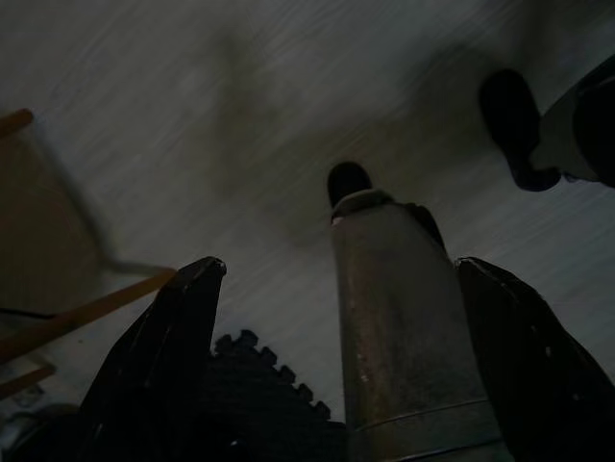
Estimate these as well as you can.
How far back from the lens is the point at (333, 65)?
55 centimeters
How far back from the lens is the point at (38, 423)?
78 centimeters
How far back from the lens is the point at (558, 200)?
58 centimeters
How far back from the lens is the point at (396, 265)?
18 centimeters
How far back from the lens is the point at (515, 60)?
54 centimeters
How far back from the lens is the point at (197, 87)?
57 centimeters
